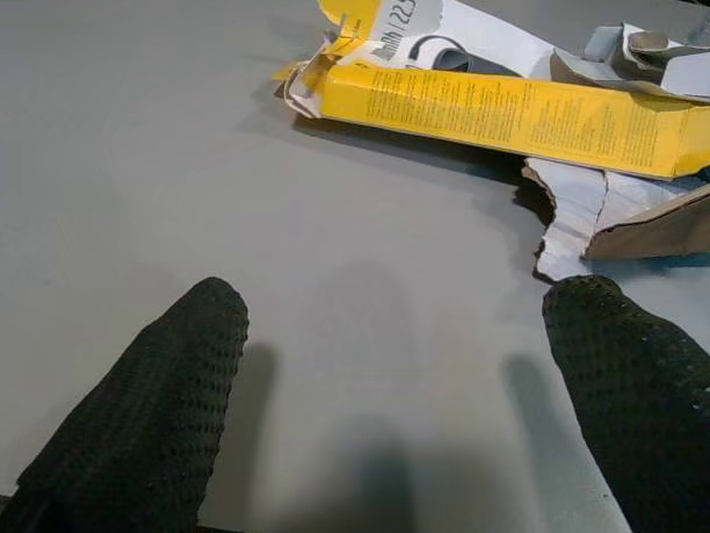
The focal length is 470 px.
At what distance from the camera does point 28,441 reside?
0.346 feet

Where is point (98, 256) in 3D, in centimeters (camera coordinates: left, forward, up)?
(8.1, 14.7, 0.3)

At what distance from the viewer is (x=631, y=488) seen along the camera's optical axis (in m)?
0.070

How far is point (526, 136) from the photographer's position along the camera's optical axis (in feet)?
0.629

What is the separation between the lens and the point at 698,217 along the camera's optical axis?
6.26 inches

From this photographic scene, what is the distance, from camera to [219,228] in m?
0.164

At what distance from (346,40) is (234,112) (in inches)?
3.13

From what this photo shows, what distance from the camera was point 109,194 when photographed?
0.167m

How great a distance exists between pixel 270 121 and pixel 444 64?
0.104 metres

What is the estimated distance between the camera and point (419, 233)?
0.583ft

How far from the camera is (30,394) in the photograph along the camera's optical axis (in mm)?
113

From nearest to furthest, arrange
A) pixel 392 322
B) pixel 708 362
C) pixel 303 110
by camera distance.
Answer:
pixel 708 362 → pixel 392 322 → pixel 303 110

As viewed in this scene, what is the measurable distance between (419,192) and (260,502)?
0.135 metres

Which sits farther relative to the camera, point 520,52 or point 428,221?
point 520,52

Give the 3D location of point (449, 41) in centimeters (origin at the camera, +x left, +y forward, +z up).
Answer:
(-5.3, 26.2, 12.7)

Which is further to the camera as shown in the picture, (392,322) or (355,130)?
(355,130)

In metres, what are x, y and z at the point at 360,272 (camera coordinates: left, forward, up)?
(-0.002, 0.158, -0.002)

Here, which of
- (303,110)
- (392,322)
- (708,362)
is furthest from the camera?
(303,110)

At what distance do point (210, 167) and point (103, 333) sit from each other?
84mm

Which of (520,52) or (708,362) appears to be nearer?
(708,362)

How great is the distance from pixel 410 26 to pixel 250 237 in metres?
0.172

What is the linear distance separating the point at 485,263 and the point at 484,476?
0.259 ft

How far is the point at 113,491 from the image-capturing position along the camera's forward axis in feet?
0.182
